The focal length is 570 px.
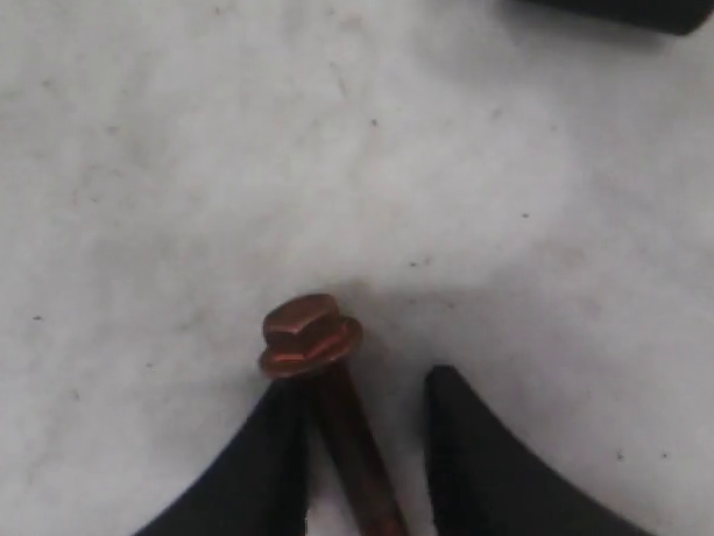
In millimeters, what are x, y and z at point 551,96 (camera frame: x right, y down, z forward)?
(32, -28, 92)

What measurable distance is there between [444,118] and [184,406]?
0.229 ft

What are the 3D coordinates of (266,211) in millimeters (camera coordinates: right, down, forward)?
(-16, -10, 98)

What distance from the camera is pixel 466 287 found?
10.1 cm

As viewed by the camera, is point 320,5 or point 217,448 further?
point 217,448

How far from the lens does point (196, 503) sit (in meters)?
0.077

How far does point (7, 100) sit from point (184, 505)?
0.071 m

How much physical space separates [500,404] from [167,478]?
2.53 inches

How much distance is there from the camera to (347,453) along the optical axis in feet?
0.330

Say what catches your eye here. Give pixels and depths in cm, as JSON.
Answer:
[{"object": "single loose bolt", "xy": [311, 336], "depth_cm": 9.2}]

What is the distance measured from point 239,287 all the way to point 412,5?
55 mm

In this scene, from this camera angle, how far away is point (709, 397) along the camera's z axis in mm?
105

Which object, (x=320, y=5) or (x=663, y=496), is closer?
(x=320, y=5)

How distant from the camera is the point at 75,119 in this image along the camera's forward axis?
0.095m

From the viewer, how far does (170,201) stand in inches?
3.85

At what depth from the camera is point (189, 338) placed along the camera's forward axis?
104 millimetres

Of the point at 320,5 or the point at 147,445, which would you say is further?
the point at 147,445

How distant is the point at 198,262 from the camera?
100mm
